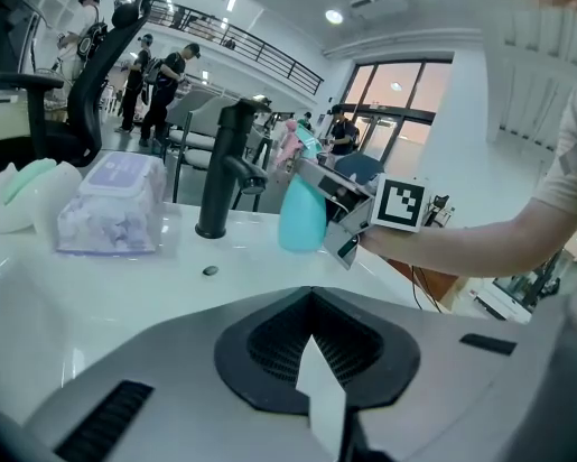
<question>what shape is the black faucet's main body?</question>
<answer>it's an upright cylinder.</answer>
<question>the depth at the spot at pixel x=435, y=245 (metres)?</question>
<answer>Maybe 0.17 m.</answer>
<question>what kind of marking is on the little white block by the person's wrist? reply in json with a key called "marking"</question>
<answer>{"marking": "black and white square fiducial marker"}</answer>
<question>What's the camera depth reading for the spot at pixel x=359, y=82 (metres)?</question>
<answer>It's about 3.92 m away.</answer>
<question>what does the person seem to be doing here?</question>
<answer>they seem to be using a hand-held gripper to grab or move a blue bottle by the sink.</answer>
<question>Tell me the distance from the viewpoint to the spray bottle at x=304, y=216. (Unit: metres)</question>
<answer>About 0.25 m.</answer>
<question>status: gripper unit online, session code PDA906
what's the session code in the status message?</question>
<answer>the session code is PDA906.</answer>
